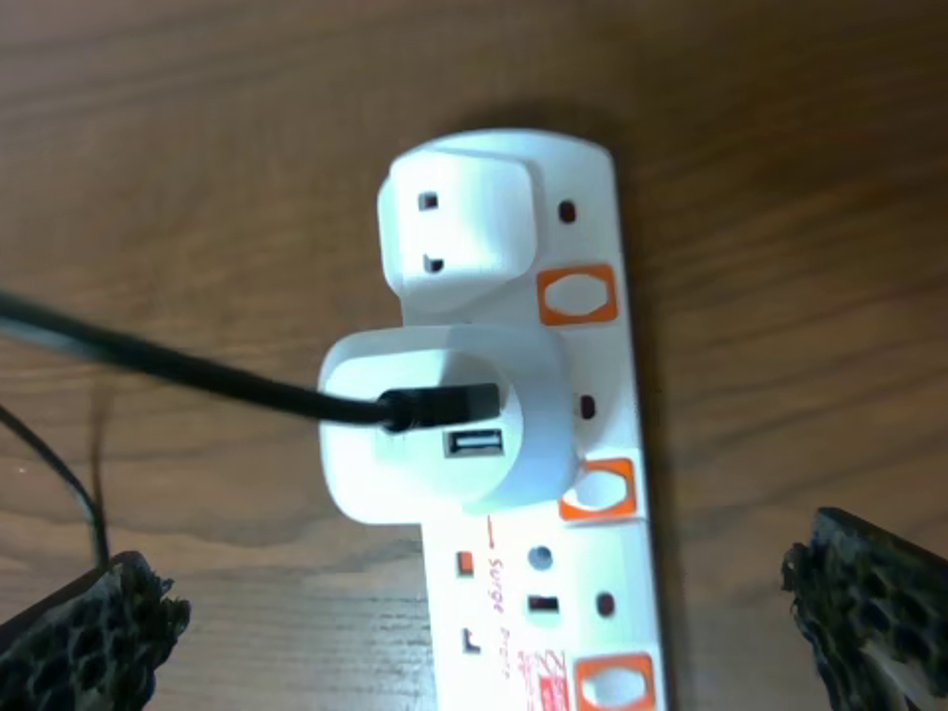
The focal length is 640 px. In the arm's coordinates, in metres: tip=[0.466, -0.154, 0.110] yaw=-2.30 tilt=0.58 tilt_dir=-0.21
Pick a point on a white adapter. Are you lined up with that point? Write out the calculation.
White adapter: pixel (490, 465)
Going straight down, the gripper lands at: (535, 514)
Offset right in the picture: about -0.009 m
Offset up in the picture: about 0.012 m
Picture right, in the arm's axes = (cos(yaw), sin(yaw)) = (cos(-2.30), sin(-2.30)) = (-0.666, -0.746)
Picture up, in the arm's axes = (-sin(yaw), cos(yaw)) = (0.746, -0.666)
Move = offset right * picture right + offset up * picture up = -0.009 * (-0.666, -0.746) + 0.012 * (0.746, -0.666) = (0.015, -0.001) m
Goal = tip + move = (0.466, -0.154) + (0.015, -0.001) = (0.481, -0.155) m
Length of the move = sqrt(0.015^2 + (-0.001)^2) = 0.015 m
Lined up (within 0.02 m)? 0.015 < 0.02, so yes
